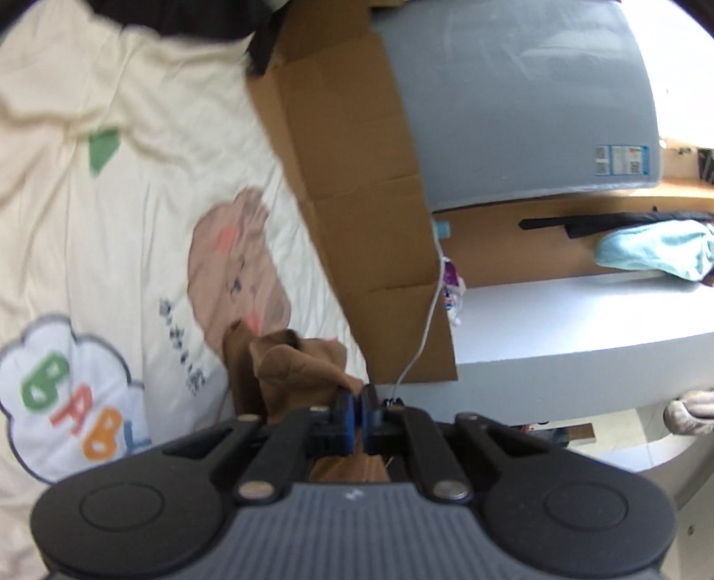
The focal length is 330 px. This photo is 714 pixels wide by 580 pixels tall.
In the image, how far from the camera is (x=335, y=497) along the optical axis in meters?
0.057

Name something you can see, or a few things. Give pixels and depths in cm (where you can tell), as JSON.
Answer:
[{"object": "bedspread", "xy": [134, 201], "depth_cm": 22.2}, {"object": "grey rounded container", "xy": [513, 103], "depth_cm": 48.6}, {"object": "white cable", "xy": [424, 339]}, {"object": "brown garment", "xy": [290, 366]}, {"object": "light blue cloth", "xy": [656, 250]}]

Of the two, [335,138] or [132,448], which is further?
[335,138]

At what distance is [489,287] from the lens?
0.796 metres

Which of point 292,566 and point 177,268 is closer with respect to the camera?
point 292,566

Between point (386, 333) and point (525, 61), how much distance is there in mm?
609

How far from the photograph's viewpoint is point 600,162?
1.618 ft

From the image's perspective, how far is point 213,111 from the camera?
30.1 cm

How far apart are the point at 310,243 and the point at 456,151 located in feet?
1.100

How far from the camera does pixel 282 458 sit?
7.2 cm

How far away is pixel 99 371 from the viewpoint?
19.8cm

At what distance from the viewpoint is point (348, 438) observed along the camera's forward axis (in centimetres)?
9.8

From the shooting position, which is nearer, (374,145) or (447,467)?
(447,467)

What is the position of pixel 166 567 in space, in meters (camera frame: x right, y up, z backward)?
(-0.030, -0.040, -0.034)

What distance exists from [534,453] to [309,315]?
1.500 feet

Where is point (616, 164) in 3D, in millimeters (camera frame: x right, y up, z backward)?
(552, 317, -483)

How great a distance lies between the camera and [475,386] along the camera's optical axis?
2.097 ft

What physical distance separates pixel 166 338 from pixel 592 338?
721 mm
